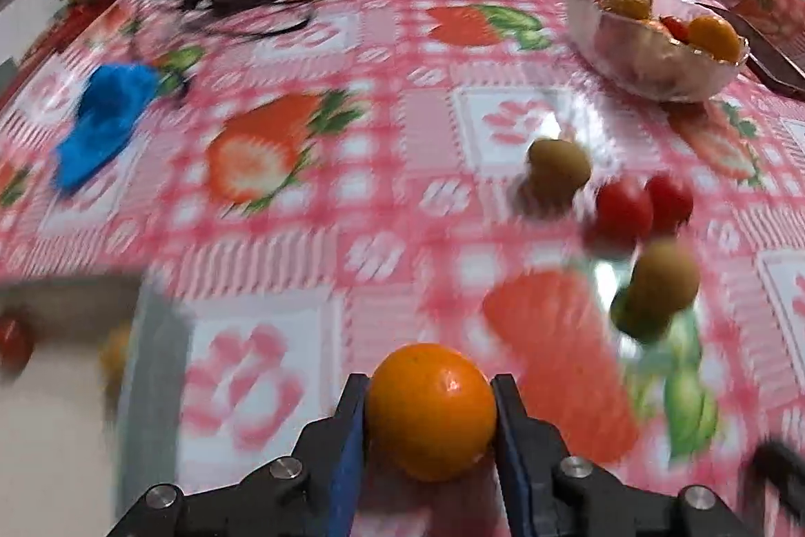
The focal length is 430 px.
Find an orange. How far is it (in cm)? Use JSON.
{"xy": [430, 401], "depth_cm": 9.5}
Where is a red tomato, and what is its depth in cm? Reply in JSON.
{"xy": [671, 195], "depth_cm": 15.1}
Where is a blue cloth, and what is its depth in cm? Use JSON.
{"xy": [119, 92], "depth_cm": 19.8}
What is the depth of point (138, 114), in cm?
21.3
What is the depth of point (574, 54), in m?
0.239
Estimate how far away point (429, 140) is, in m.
0.189
